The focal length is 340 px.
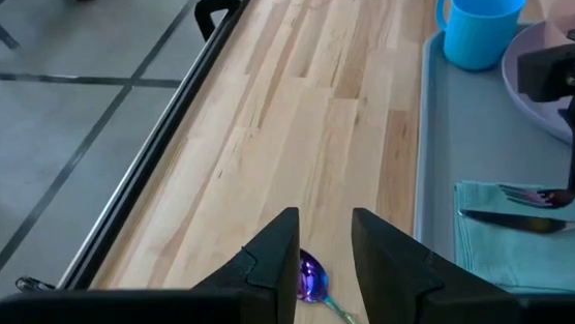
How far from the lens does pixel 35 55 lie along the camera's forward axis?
267.6 centimetres

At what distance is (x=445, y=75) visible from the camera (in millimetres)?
477

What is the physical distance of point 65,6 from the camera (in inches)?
123.70

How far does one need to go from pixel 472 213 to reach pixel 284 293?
33.7 centimetres

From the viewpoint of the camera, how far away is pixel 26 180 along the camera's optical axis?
1825 millimetres

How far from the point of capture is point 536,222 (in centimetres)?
32.6

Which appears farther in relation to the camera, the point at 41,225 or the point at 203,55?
the point at 41,225

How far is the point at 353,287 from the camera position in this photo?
336 millimetres

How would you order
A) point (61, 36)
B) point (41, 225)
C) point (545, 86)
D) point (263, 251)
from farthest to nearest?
1. point (61, 36)
2. point (41, 225)
3. point (545, 86)
4. point (263, 251)

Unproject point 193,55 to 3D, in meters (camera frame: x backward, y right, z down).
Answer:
(-2.199, -0.605, -0.690)

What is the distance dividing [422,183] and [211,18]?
564 mm

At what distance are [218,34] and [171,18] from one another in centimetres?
225.6

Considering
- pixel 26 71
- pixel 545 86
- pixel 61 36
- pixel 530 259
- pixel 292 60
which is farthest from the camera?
pixel 61 36

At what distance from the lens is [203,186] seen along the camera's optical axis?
455 millimetres

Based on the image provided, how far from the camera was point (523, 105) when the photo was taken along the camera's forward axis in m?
0.39

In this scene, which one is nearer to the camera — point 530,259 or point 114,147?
point 530,259

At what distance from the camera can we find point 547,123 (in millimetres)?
373

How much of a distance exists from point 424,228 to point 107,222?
0.39m

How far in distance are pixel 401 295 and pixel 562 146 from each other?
0.43 meters

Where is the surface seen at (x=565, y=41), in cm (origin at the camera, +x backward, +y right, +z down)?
(-41.3, 35.4, -15.3)

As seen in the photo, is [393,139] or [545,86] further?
[393,139]

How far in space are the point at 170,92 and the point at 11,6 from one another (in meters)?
2.63

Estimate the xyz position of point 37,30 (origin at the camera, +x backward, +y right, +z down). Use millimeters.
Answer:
(-2943, -2145, -1129)
